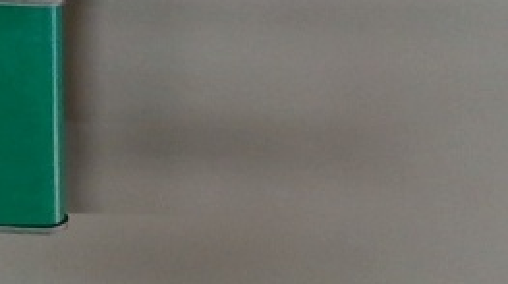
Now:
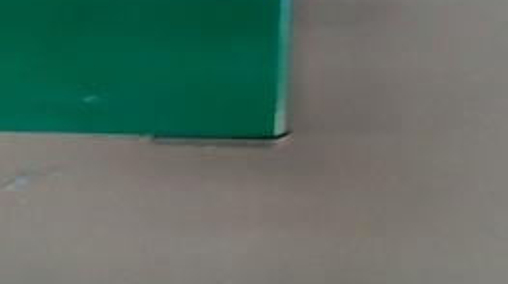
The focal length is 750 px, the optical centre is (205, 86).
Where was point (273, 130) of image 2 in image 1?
[52, 219]
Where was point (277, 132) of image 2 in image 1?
[55, 221]
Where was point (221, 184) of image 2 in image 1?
[32, 257]
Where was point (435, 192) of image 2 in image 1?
[223, 268]
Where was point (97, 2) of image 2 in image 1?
out of view
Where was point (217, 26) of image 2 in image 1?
out of view
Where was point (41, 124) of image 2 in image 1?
out of view
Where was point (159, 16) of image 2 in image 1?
out of view
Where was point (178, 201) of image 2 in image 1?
out of view
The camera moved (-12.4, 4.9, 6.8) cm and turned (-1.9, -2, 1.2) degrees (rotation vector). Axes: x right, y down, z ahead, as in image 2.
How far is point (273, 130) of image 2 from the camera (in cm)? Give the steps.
Same point in image 1: (52, 219)
Lens distortion: small
Corrected for the turn = (52, 219) rotated by (1.9, 2, -1.2) degrees = (82, 196)
Parallax in x = 82 - 273 = -191 px
Pixels from centre = 82 - 205 = -123 px
Depth = (focal length * move right - pixels from centre * move ahead) / parallax = (750 * (-12.4) - (-123) * 6.8) / (-191) = (-9300 - (-836.4)) / (-191) = -8463.6 / (-191) = 44.3 cm
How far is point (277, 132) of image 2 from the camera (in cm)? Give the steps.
Same point in image 1: (55, 221)
Lens distortion: small
Corrected for the turn = (55, 221) rotated by (1.9, 2, -1.2) degrees = (85, 198)
Parallax in x = 85 - 277 = -192 px
Pixels from centre = 85 - 205 = -120 px
Depth = (focal length * move right - pixels from centre * move ahead) / parallax = (750 * (-12.4) - (-120) * 6.8) / (-192) = (-9300 - (-816)) / (-192) = -8484 / (-192) = 44.2 cm
